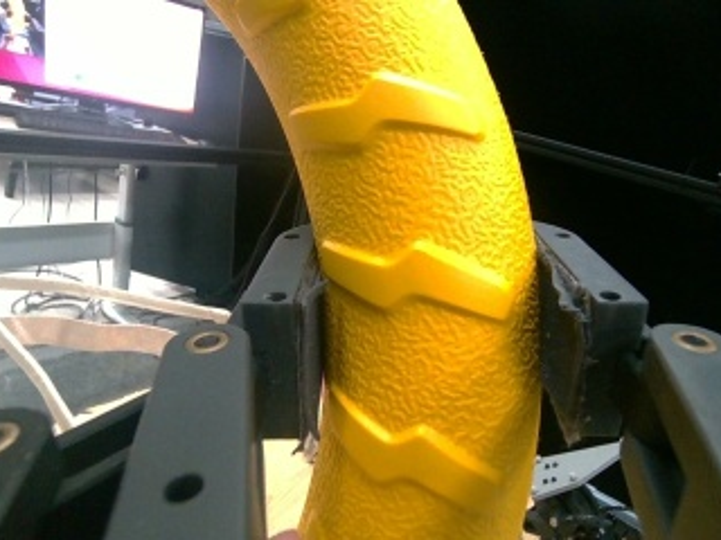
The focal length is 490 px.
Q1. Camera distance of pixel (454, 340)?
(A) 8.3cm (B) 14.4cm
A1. (A) 8.3cm

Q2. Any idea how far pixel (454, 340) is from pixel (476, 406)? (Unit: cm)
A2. 1.2cm.

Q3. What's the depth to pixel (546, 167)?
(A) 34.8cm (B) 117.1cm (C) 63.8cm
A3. (B) 117.1cm

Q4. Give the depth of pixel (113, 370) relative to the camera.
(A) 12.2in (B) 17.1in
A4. (B) 17.1in

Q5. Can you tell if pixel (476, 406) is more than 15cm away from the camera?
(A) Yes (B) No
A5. (B) No

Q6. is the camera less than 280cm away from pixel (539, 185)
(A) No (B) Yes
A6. (B) Yes

